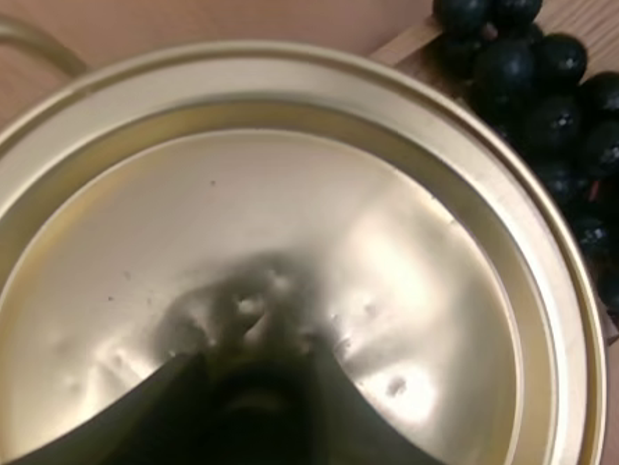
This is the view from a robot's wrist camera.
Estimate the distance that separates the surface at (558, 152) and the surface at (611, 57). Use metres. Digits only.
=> 0.078
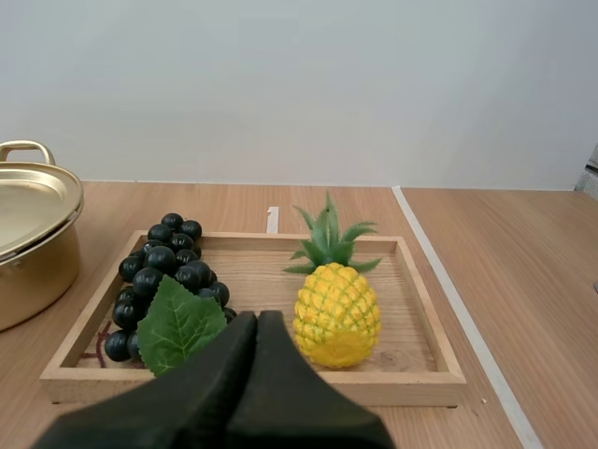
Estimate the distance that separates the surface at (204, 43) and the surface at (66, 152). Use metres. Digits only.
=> 0.230
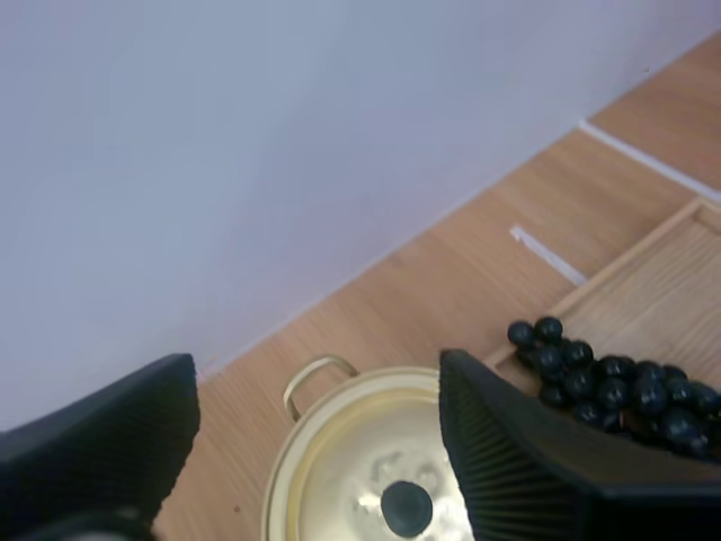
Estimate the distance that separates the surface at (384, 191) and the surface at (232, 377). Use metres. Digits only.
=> 0.217
